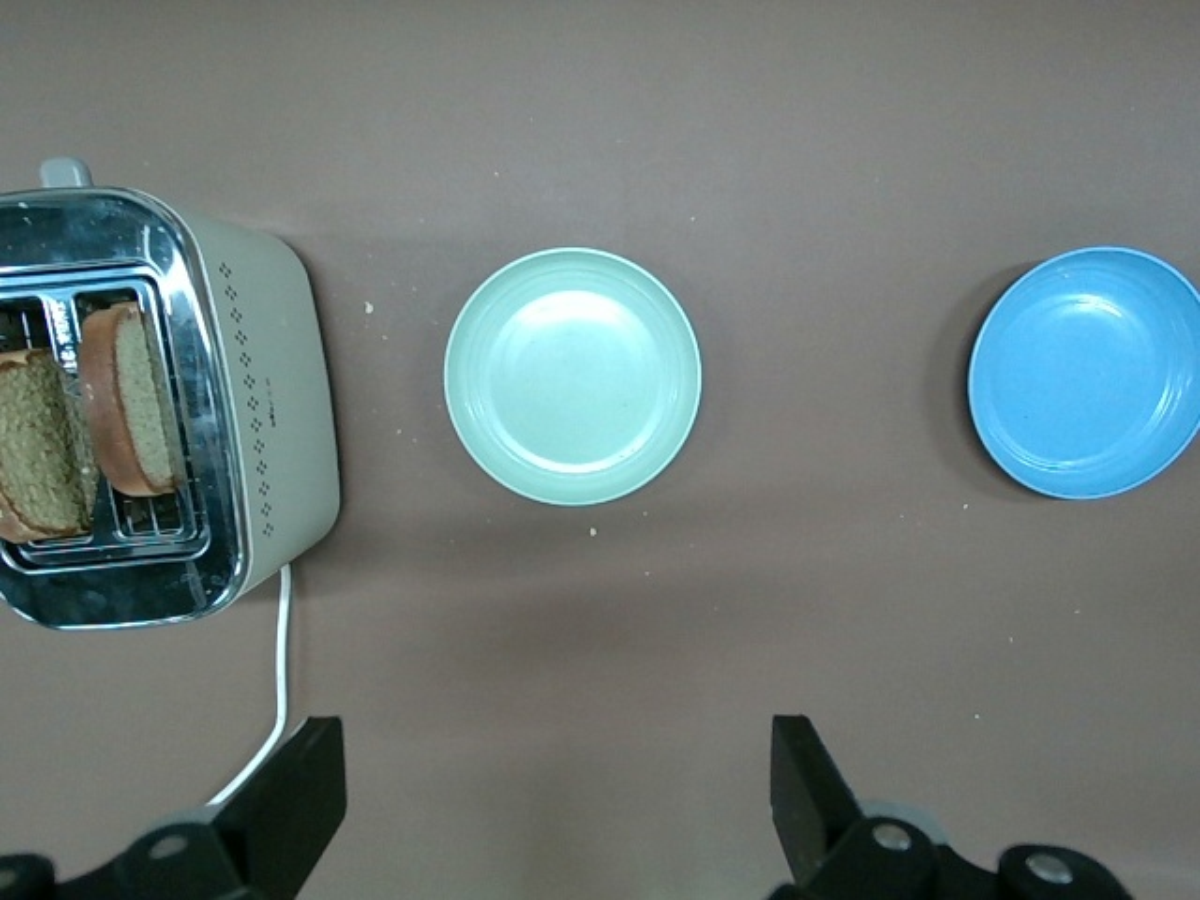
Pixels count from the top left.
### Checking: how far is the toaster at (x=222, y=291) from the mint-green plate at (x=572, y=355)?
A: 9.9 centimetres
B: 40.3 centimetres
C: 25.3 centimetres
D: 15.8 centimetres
C: 25.3 centimetres

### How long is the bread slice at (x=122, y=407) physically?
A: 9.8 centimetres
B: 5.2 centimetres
A: 9.8 centimetres

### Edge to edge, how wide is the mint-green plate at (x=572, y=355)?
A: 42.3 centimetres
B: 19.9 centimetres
B: 19.9 centimetres

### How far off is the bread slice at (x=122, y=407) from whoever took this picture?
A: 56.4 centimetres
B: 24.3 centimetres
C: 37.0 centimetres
C: 37.0 centimetres

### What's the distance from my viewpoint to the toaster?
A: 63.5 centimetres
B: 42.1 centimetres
B: 42.1 centimetres

